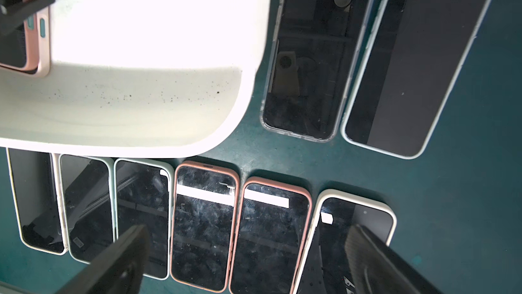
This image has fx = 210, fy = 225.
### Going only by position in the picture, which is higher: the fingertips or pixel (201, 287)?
the fingertips

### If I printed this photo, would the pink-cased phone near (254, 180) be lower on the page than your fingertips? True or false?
false

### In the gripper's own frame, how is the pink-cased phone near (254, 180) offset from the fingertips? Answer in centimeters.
right: 1.3 centimetres, down: 7.2 centimetres, forward: 11.9 centimetres

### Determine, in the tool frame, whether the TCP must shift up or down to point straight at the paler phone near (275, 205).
down

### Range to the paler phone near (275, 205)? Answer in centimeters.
23.5 centimetres

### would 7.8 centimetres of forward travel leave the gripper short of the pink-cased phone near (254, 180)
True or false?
true

